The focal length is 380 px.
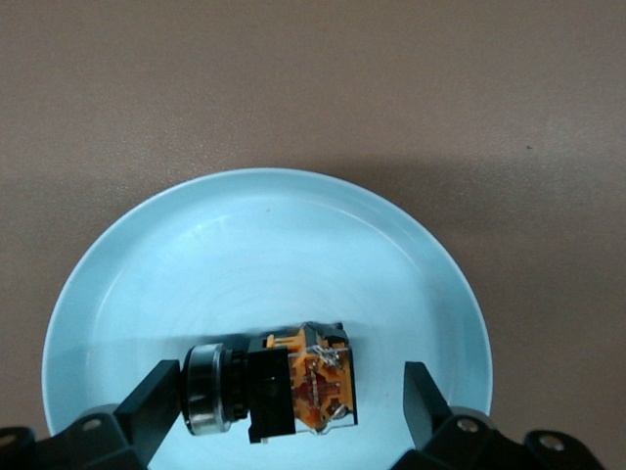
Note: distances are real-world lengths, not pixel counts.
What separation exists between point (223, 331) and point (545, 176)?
0.16m

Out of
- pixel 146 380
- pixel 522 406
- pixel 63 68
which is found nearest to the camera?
pixel 146 380

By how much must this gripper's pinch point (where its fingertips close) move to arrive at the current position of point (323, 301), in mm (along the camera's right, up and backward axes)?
(13, 35, -1)

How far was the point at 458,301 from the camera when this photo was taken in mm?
157

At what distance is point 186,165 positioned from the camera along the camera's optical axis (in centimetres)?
16.1

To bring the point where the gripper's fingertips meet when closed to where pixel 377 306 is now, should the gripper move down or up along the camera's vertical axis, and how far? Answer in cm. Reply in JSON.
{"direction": "up", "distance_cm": 3.3}

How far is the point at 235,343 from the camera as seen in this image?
0.17 metres

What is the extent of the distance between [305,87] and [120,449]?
0.457 feet

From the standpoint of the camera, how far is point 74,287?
14.7 cm

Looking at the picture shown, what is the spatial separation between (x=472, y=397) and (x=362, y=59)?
0.15 metres

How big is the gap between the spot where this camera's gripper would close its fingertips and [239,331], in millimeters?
32

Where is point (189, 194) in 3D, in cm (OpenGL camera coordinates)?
(-4.9, 1.7, -14.7)

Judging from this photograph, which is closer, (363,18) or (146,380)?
(146,380)

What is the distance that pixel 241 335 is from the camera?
16.7 centimetres

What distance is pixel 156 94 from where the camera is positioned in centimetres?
15.7

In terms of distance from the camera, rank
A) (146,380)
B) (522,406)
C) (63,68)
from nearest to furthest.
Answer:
(146,380), (63,68), (522,406)

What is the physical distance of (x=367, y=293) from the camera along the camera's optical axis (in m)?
0.16

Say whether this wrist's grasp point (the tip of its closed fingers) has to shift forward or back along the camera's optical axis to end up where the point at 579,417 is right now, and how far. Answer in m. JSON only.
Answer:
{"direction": "forward", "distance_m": 0.022}

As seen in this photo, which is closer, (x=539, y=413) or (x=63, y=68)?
(x=63, y=68)

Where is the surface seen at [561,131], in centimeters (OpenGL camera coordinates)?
(10.8, 4.7, -16.5)

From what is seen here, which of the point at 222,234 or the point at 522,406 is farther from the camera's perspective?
the point at 522,406

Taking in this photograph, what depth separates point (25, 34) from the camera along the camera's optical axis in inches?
5.97

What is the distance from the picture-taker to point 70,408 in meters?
0.16

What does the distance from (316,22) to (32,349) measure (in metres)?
0.19

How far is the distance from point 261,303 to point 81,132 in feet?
0.34

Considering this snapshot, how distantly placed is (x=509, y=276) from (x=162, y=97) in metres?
0.17

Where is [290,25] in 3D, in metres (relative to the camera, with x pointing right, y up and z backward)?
(-0.011, 0.087, -0.155)
